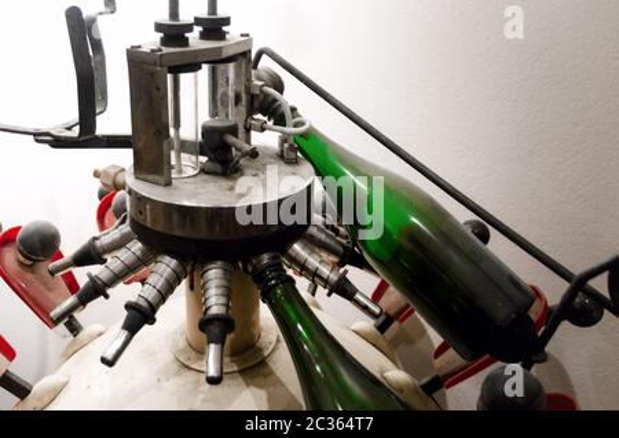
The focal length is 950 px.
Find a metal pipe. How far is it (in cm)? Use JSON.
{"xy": [431, 174], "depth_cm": 106.0}
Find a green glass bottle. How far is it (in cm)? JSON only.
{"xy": [429, 256], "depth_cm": 87.6}
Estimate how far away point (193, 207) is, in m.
0.799
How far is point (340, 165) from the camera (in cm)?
96.1
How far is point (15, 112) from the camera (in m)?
1.312
